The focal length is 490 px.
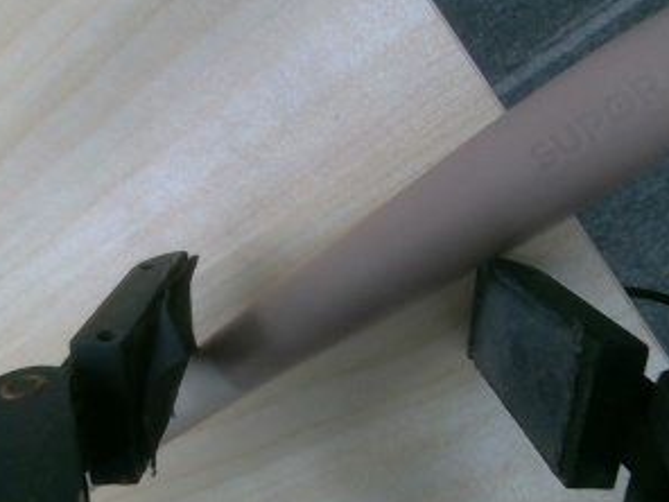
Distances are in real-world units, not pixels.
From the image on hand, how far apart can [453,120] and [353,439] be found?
86 millimetres

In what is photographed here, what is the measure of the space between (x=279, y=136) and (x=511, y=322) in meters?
0.071

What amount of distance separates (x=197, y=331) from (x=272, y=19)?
0.275ft

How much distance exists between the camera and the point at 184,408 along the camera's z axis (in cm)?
10.7

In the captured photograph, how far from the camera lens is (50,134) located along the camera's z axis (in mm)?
131

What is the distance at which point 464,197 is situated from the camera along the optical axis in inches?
3.21

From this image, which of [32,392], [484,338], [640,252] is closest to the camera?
[32,392]

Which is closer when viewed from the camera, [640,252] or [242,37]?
[242,37]

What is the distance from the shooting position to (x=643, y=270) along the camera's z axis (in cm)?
85.8

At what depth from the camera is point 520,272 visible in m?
0.089

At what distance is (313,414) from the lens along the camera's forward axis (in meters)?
0.133

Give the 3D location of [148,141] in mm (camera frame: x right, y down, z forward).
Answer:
(-50, -30, 128)

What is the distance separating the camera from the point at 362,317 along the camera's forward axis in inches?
3.57

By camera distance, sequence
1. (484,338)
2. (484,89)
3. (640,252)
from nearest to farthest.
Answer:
1. (484,338)
2. (484,89)
3. (640,252)

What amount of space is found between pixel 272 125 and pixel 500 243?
0.215 feet

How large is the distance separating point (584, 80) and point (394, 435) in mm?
94

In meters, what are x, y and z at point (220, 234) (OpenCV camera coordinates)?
(-0.031, -0.005, 0.129)

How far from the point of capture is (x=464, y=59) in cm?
11.7

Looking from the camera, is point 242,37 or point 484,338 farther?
point 242,37

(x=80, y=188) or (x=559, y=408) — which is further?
(x=80, y=188)

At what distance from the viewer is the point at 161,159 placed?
12.8 centimetres

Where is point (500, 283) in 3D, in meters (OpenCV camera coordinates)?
(0.028, 0.006, 0.088)

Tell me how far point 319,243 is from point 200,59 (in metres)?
0.056
